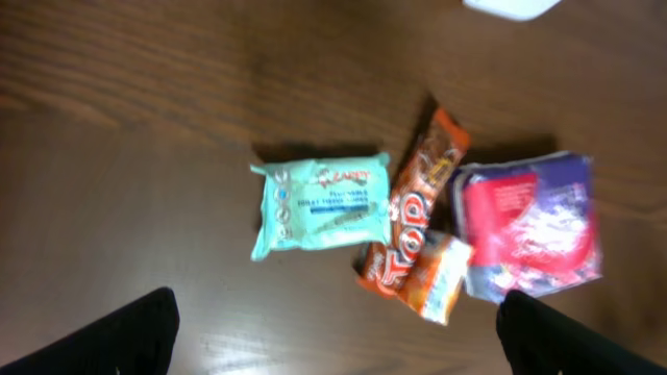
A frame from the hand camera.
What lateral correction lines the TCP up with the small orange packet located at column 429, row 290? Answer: 8.0 cm right
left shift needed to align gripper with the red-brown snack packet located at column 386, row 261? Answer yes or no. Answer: No
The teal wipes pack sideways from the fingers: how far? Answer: 0.9 cm left
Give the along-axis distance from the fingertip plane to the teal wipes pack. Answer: 17.6 cm
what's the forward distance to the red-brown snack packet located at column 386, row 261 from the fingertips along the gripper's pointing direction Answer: 17.4 cm
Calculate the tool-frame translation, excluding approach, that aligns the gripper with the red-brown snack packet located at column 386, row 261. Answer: 4.5 cm right / 12.1 cm down
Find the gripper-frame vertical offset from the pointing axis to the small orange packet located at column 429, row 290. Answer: 13.2 cm down
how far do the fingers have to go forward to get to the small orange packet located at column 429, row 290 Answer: 15.0 cm
